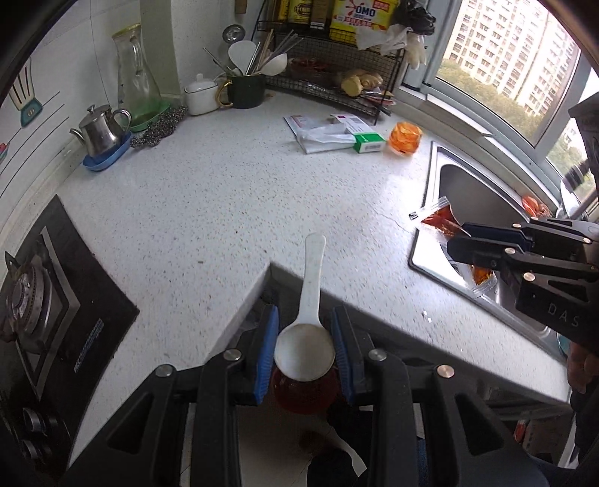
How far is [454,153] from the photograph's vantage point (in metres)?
0.450

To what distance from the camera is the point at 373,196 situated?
32.7 cm

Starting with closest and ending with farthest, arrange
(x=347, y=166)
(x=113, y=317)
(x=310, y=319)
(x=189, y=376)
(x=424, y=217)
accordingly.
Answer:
(x=189, y=376) < (x=310, y=319) < (x=424, y=217) < (x=113, y=317) < (x=347, y=166)

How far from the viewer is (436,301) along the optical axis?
0.250 m

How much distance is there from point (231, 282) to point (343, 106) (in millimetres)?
494

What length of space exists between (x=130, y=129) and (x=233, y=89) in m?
0.240

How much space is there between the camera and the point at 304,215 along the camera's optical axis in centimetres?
29.5

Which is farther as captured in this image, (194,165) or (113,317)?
(194,165)

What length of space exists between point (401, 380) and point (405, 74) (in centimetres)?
72.0

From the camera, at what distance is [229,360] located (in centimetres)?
7.2

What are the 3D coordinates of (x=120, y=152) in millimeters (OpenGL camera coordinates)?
(-366, 199, -317)

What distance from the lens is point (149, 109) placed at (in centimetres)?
35.9

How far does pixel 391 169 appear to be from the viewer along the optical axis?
14.55 inches

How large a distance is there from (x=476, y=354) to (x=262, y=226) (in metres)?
0.331

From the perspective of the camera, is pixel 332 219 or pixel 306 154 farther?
pixel 306 154

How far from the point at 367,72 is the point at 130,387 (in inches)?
29.37

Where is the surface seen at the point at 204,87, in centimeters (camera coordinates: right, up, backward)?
(-20.7, 34.7, -35.8)

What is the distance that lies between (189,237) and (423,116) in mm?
622

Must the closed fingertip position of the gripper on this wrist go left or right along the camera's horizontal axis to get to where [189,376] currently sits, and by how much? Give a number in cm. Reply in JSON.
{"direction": "left", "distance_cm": 4.1}

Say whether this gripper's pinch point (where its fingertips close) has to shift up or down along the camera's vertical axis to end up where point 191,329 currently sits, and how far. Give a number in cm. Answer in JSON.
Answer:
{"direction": "down", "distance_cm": 4.7}

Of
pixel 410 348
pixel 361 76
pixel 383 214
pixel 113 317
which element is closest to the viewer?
pixel 113 317

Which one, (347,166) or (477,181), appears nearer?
(347,166)

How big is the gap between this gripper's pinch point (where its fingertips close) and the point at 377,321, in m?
0.143

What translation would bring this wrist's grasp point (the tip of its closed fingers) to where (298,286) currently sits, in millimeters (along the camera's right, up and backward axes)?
(-5, -6, -136)

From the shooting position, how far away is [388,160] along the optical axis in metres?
0.383

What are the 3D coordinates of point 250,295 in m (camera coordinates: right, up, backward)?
(-0.057, -0.048, -0.244)

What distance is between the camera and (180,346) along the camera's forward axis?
0.648 feet
